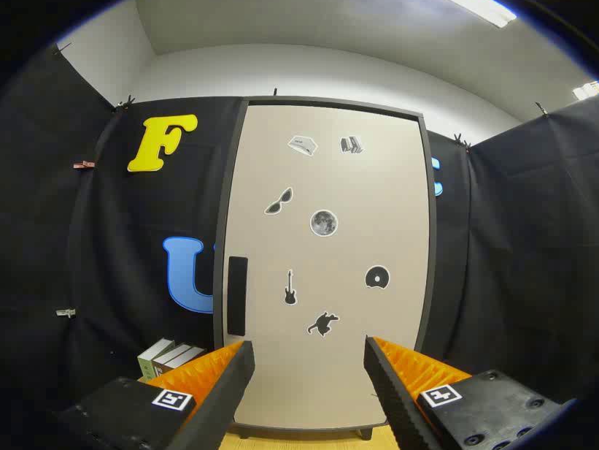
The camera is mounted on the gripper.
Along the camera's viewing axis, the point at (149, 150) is 861mm out.
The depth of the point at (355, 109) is 443mm.
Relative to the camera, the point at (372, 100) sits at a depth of 1172mm.
